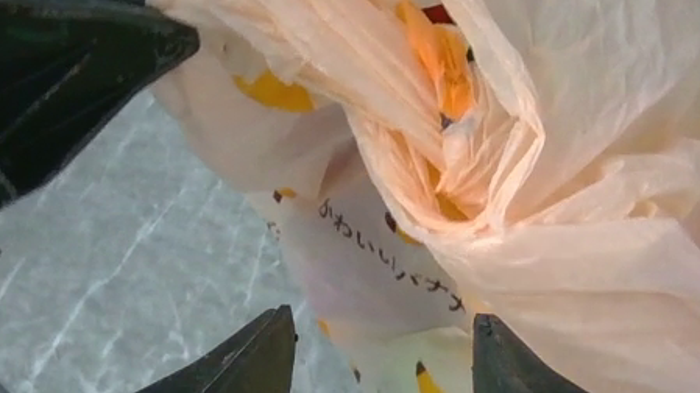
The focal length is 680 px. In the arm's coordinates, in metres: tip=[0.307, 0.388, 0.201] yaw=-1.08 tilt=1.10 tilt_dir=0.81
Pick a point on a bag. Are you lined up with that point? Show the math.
Bag: at (496, 127)
Where the gripper would land, going straight down: (606, 329)
Offset right in the image ≈ 0.019 m, ignoring height (the point only appears left of the landing spot because of the viewpoint)
Offset up in the image ≈ 0.048 m
Image right, in the arm's axes = (cos(yaw), sin(yaw)) = (cos(-1.08), sin(-1.08)) = (0.471, -0.882)
Image up, in the arm's axes = (-sin(yaw), cos(yaw)) = (0.882, 0.471)
Move = offset right × image right + offset up × image up = 0.019 × (0.471, -0.882) + 0.048 × (0.882, 0.471) = (0.051, 0.006) m
Goal = tip + move = (0.307, 0.388) + (0.051, 0.006) = (0.358, 0.394) m
Length of the move = √(0.051² + 0.006²) = 0.051 m
Lined up (within 0.02 m)? 0.051 ≥ 0.02, so no
